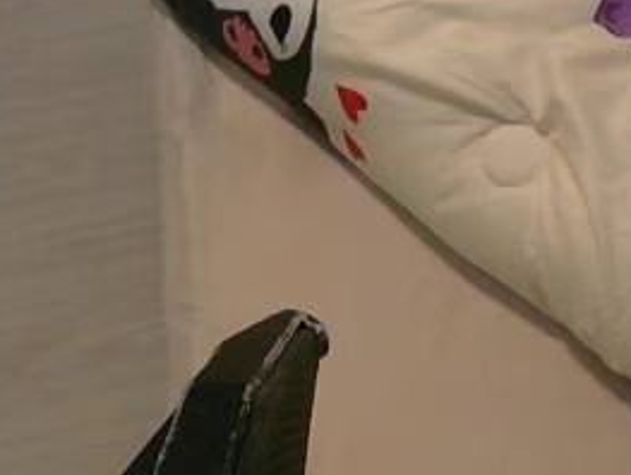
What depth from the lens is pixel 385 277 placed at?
591 mm

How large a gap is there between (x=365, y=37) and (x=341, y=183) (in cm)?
11.4

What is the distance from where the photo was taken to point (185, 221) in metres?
0.643

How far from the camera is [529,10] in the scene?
20.99 inches

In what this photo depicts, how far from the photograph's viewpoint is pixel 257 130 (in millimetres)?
670

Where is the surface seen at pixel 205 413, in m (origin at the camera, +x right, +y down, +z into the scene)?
(-0.009, 0.015, 0.088)

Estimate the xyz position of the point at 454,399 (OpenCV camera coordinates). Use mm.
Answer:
(77, 89, 538)

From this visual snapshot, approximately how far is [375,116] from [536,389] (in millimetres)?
177

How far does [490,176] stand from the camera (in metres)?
0.526

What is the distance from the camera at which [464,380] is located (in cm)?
54.3

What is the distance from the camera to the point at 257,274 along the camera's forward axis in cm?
60.7

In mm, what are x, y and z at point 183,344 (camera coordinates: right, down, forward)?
(-74, 63, 597)

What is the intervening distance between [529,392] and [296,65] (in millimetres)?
233

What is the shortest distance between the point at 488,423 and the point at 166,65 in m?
0.353

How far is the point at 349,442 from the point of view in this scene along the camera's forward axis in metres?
0.536

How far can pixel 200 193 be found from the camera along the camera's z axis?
2.136ft
